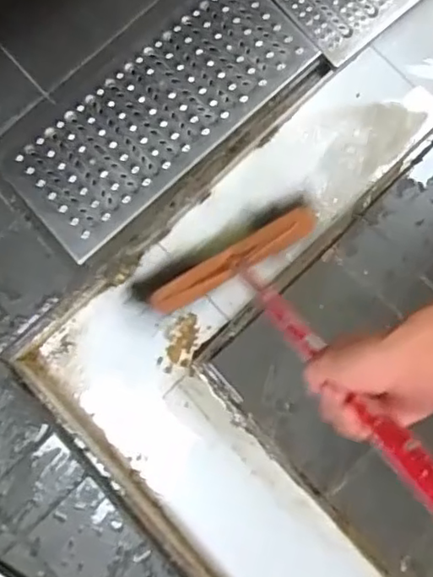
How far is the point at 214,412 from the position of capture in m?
1.121

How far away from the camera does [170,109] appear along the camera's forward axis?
99.5 centimetres

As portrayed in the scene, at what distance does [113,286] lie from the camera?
110.0 centimetres

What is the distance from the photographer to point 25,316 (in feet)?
3.308

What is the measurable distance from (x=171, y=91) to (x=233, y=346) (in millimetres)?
451

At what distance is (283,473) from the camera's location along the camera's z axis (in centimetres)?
110.9

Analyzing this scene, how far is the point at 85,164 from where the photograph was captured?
990 mm

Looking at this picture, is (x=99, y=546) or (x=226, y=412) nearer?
(x=99, y=546)

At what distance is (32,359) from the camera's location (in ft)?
3.601

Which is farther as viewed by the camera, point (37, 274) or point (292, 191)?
point (292, 191)

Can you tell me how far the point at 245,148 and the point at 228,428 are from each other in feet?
1.670

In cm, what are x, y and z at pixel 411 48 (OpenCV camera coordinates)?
(38.8, -47.7, 112.3)

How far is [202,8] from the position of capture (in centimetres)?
99.8

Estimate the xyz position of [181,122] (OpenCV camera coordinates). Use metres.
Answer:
(-0.062, -0.289, 0.997)

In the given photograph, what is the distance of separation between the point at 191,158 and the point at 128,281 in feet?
0.844

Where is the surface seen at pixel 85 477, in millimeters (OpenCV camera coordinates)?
(-213, 298, 1016)

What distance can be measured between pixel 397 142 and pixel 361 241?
253 millimetres

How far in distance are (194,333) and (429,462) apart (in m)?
0.790

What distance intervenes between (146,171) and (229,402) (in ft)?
1.404

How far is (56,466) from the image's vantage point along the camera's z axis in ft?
3.314
